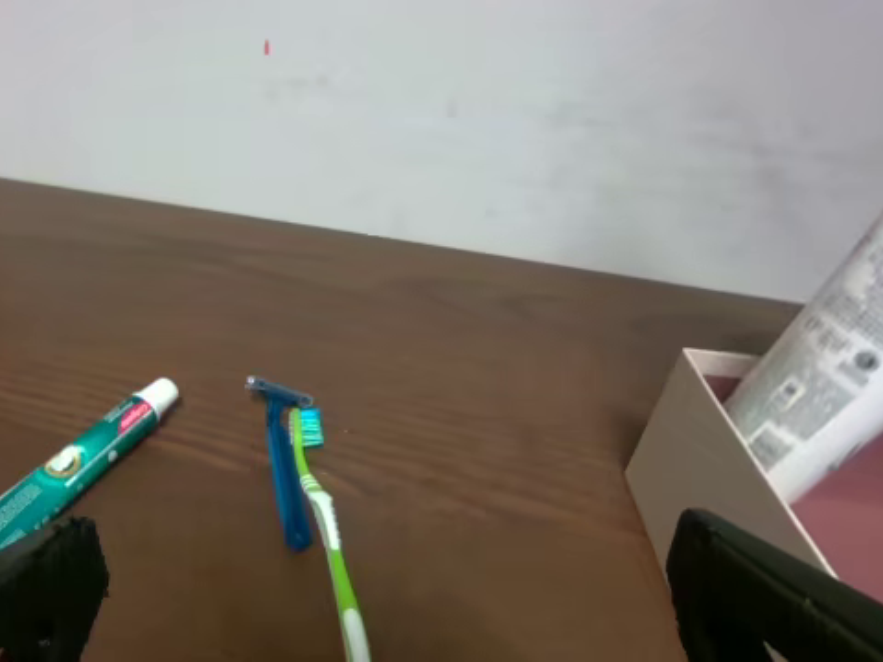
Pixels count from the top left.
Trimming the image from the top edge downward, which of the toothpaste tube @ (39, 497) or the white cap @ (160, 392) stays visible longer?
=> the toothpaste tube
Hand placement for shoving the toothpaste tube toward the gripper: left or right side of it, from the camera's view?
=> left
